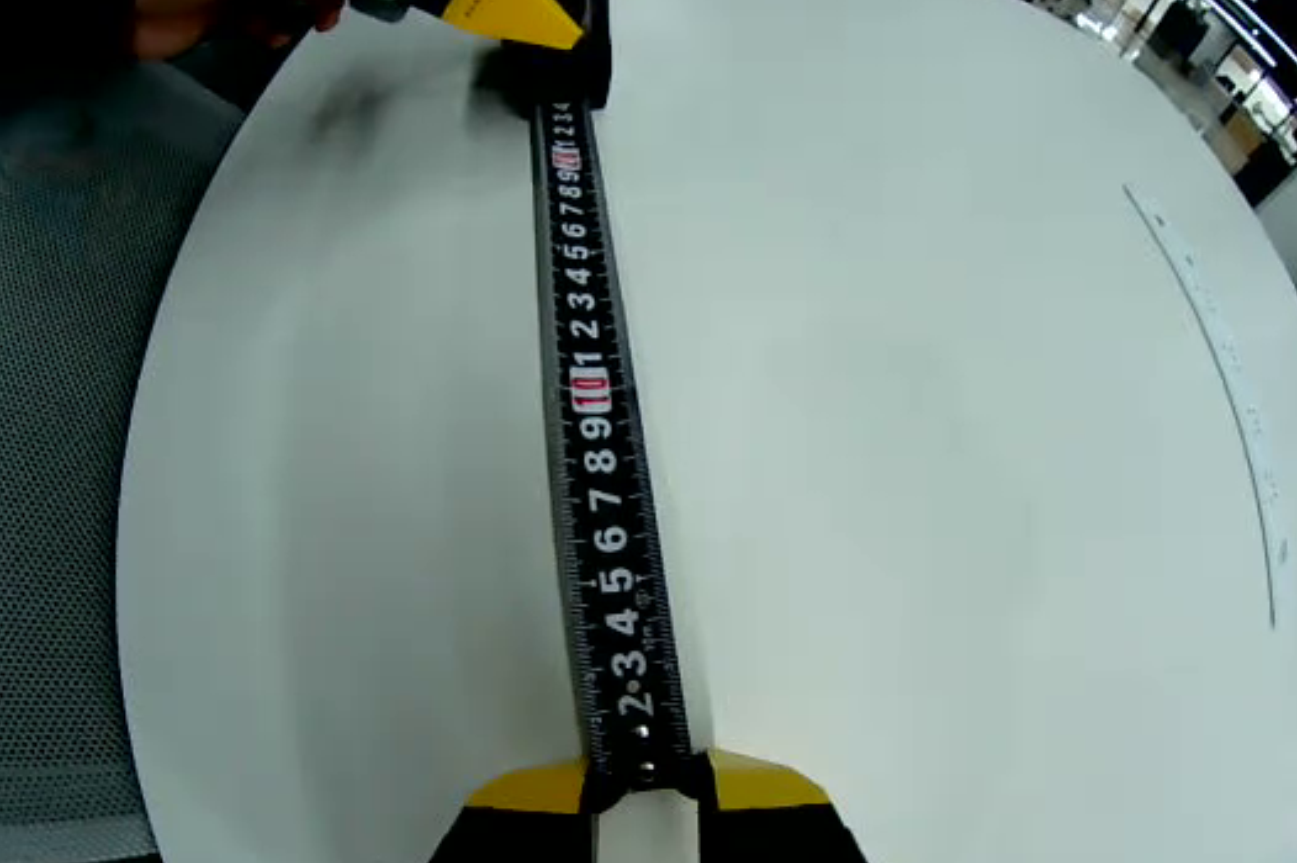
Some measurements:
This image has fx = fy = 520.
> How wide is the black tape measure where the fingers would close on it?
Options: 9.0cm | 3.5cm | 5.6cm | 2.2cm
2.2cm
